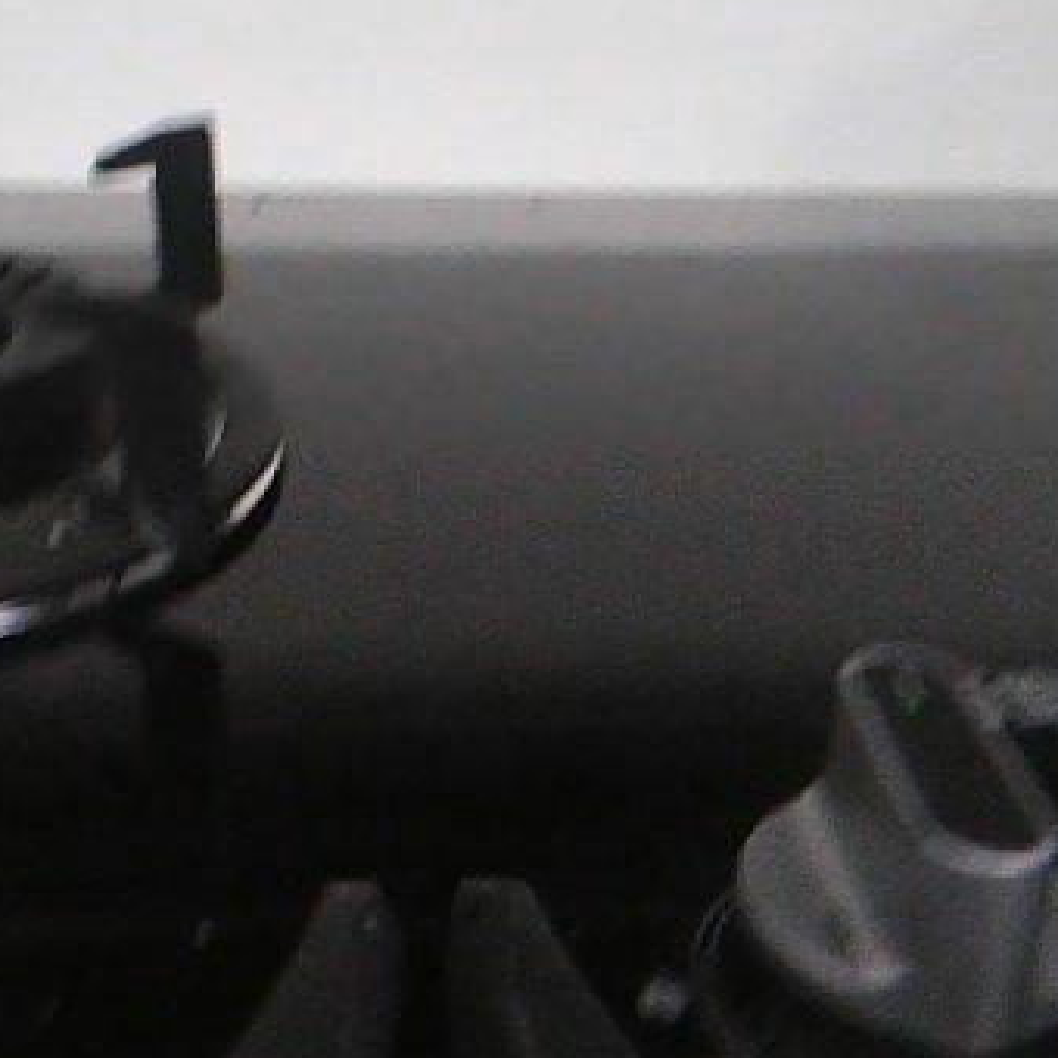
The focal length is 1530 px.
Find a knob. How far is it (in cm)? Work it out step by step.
Position in the image: (913, 897)
Edge pixels: (857, 1024), (1013, 740)
Size in pixels = sqrt((1013 - 857)^2 + (1024 - 740)^2) = 324 px
Actual size ≈ 3.9 cm
Distance from the camera = focal length * actual size / size in pixels = 1530 * 3.9 / 324 = 18.4 cm
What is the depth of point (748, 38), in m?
0.58
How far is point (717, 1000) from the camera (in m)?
0.20
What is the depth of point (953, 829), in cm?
17.5
